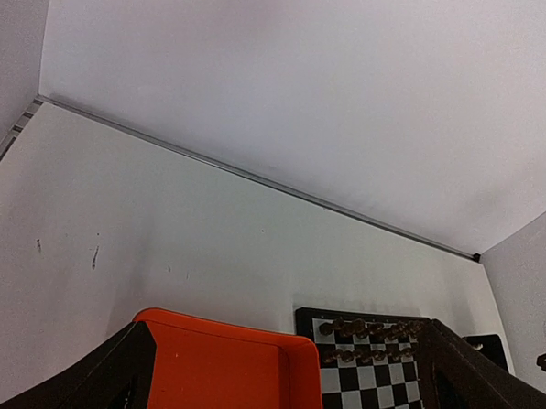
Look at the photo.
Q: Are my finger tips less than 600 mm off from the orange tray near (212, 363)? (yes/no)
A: yes
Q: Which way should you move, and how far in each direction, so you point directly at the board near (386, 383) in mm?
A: 138 mm to the right / 307 mm down
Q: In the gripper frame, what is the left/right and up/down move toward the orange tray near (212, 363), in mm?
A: 72 mm to the left / 193 mm down
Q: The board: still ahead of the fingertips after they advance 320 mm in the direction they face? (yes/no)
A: no
